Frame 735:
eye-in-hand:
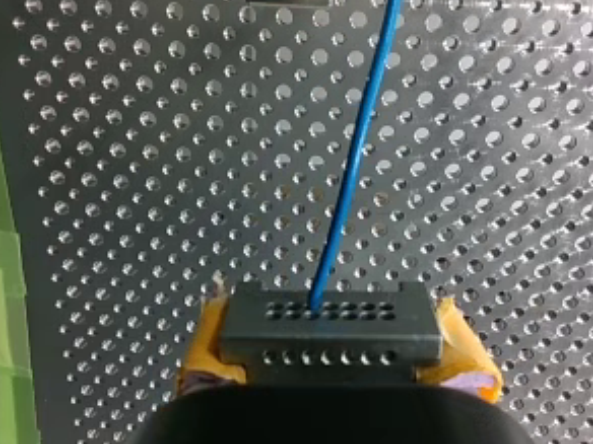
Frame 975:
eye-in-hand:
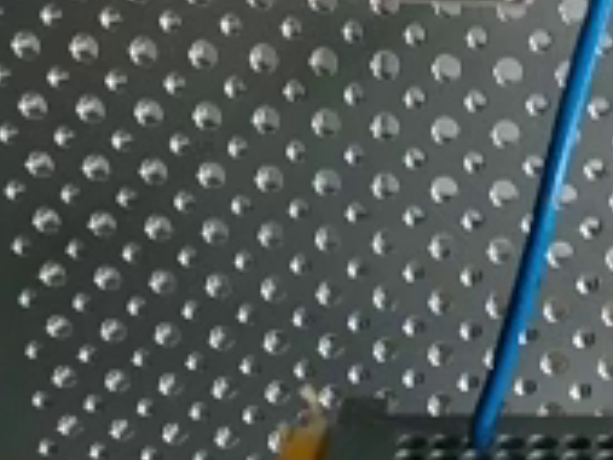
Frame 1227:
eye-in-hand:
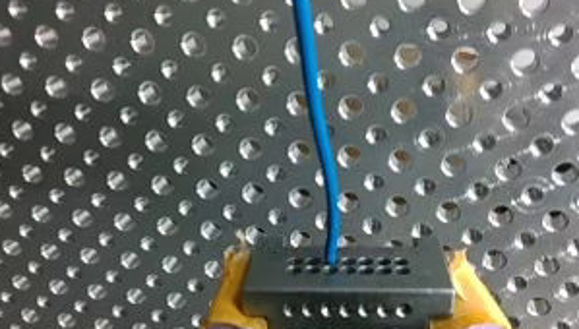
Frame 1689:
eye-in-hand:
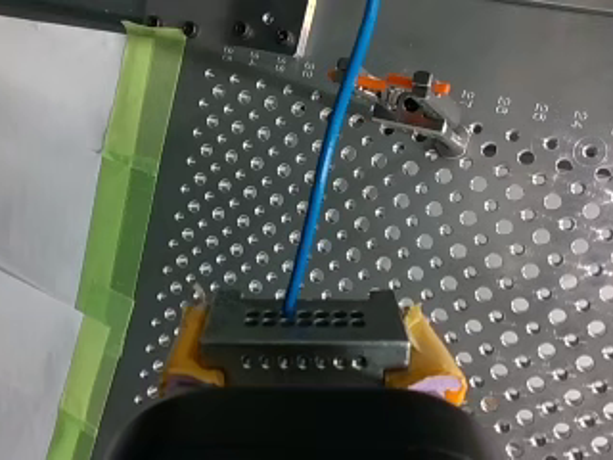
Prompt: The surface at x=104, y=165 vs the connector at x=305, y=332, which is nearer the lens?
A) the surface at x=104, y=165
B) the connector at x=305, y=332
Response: B) the connector at x=305, y=332

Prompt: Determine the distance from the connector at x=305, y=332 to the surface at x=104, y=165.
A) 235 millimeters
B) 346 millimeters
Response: B) 346 millimeters

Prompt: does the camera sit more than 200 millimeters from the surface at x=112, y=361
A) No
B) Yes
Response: B) Yes

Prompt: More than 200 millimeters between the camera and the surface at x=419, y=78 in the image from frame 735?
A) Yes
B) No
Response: A) Yes

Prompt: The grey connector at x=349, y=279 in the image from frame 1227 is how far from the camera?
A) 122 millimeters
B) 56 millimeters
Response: A) 122 millimeters

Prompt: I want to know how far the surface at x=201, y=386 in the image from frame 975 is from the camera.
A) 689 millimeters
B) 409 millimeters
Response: B) 409 millimeters

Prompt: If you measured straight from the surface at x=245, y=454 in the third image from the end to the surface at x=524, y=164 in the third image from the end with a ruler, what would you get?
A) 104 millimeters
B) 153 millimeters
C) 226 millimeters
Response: B) 153 millimeters

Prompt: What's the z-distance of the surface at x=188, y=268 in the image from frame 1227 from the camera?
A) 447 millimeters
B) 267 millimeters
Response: B) 267 millimeters

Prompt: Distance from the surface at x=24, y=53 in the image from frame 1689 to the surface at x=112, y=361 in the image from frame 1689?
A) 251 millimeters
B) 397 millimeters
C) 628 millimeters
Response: A) 251 millimeters

